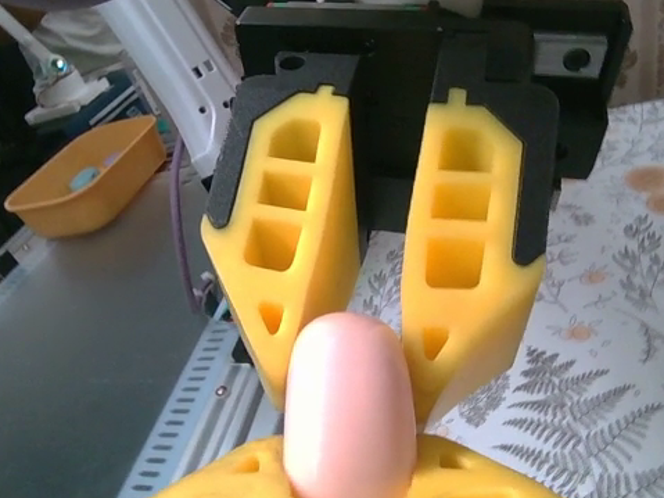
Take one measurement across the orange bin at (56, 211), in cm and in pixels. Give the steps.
Actual size ≈ 23.3 cm
Edge pixels: (34, 230), (156, 125)
Size in the image = √((156 - 34)² + (230 - 125)²) = 161 px
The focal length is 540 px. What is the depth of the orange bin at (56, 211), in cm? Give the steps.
Depth = focal length · actual size / size in the image = 540 · 23.3 / 161 = 78.1 cm
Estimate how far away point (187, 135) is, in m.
0.409
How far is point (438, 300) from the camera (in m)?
0.097
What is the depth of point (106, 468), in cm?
41.7
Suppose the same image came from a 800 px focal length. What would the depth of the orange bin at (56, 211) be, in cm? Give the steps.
Depth = focal length · actual size / size in the image = 800 · 23.3 / 161 = 115.8 cm
